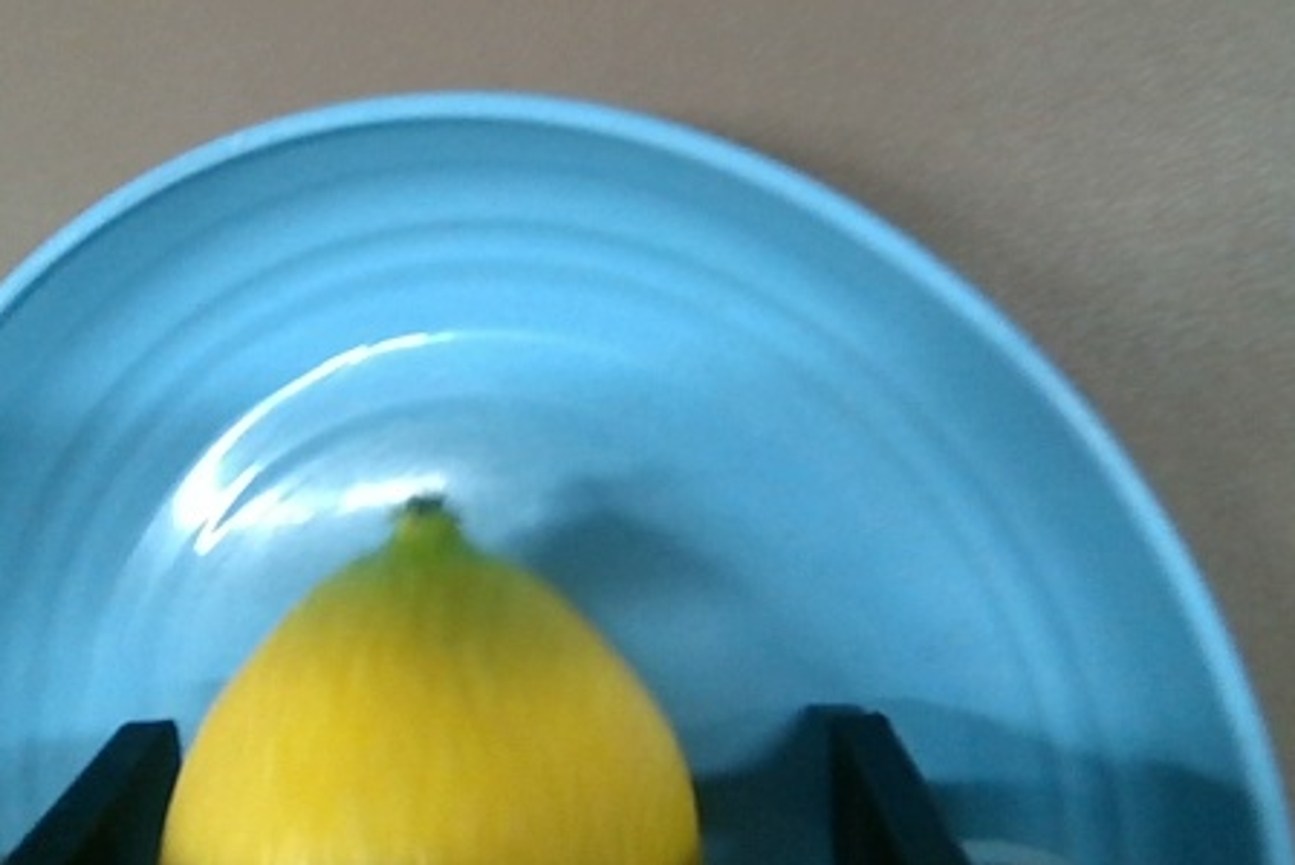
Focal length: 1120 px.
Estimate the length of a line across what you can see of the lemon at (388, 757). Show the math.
Real size ≈ 5.5 cm
Edges: (189, 757), (680, 757)
Apparent size = 680 - 189 = 491 px
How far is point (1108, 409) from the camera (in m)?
0.143
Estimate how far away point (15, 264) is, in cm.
18.6
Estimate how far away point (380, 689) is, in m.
0.119
